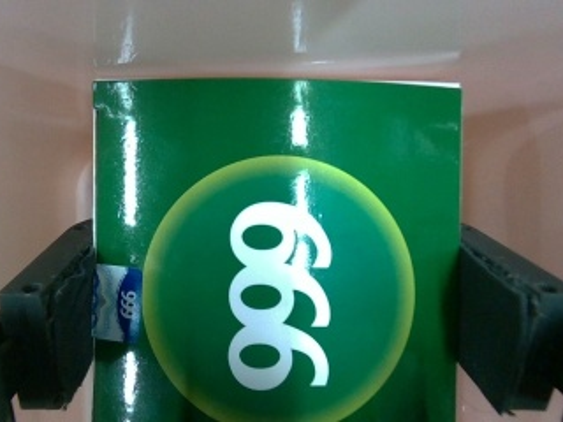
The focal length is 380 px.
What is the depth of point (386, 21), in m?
0.163
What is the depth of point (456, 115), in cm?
7.5
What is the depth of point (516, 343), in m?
0.063
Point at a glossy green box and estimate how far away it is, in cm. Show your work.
Location: (275, 201)
Endpoints: (98, 249), (457, 251)
Apparent size = √((457 − 98)² + (251 − 249)²) = 359 px
Actual size ≈ 7.2 cm
Distance = focal length × actual size / apparent size = 380 × 7.2 / 359 = 7.6 cm
